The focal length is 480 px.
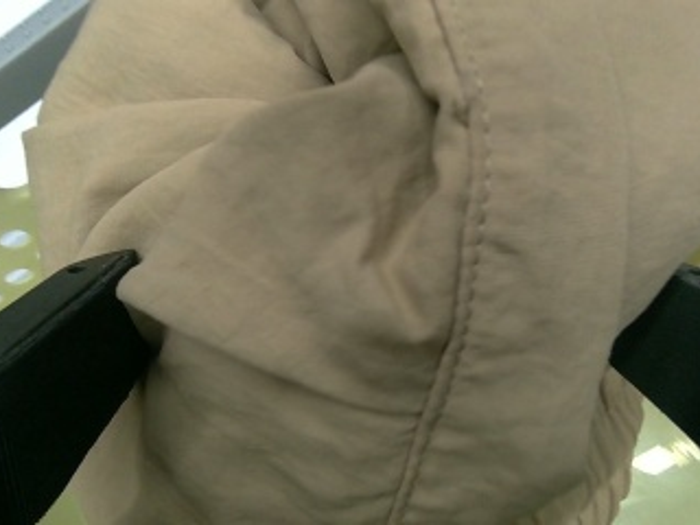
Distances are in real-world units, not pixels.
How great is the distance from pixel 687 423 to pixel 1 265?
20.3cm

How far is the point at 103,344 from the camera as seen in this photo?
2.90 inches

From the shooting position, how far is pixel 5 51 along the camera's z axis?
0.396 ft

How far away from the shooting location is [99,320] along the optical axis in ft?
0.237

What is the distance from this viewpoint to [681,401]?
0.078 m

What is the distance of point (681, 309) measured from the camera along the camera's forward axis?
7.6 centimetres

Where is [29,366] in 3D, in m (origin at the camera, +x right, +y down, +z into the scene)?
(-0.041, 0.013, 0.059)

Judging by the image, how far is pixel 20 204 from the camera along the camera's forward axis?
0.153 meters

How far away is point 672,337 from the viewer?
0.254 ft

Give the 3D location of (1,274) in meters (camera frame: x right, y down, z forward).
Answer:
(-0.128, 0.004, 0.170)

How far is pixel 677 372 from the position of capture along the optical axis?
78 mm

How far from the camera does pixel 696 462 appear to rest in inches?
5.65

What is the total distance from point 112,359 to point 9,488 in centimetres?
2.2

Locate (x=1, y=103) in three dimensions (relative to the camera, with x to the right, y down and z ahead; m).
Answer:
(-0.094, -0.043, 0.125)
